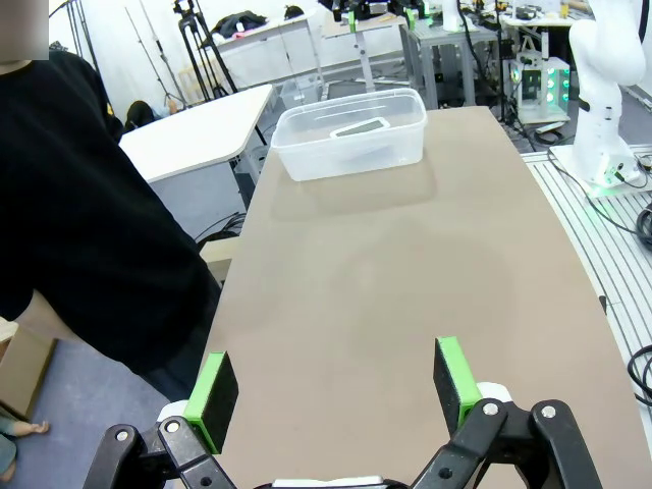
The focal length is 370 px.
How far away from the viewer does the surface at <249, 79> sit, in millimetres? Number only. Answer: 3998
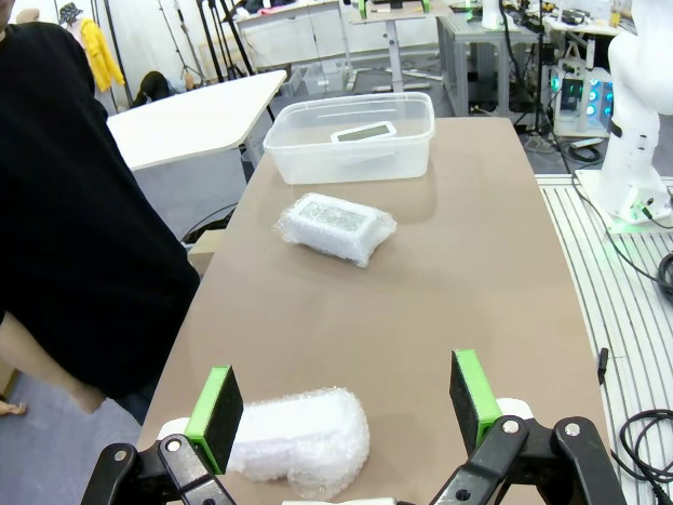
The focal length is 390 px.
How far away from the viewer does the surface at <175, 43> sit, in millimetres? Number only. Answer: 3816
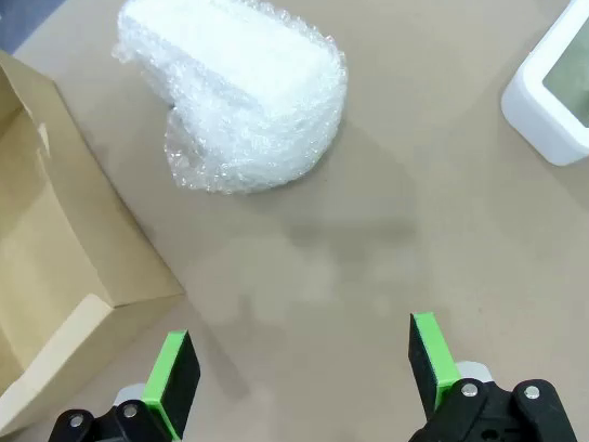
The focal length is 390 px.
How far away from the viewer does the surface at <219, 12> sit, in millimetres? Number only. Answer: 190
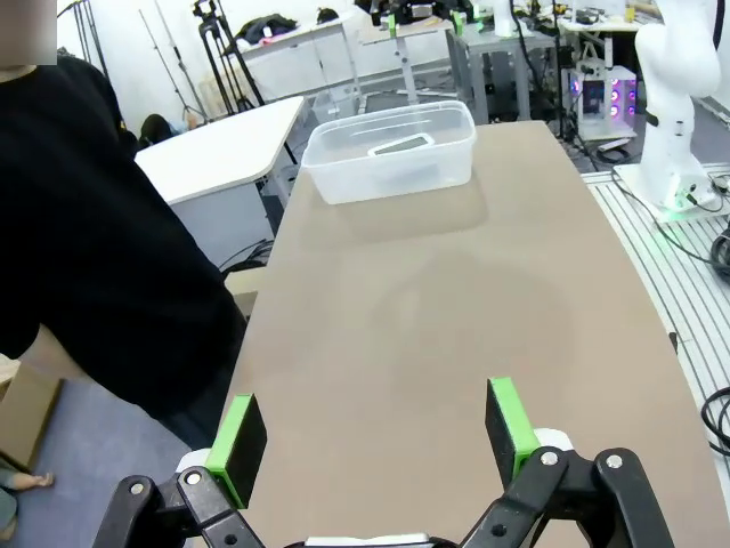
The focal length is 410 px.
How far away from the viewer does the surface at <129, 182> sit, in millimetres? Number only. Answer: 543
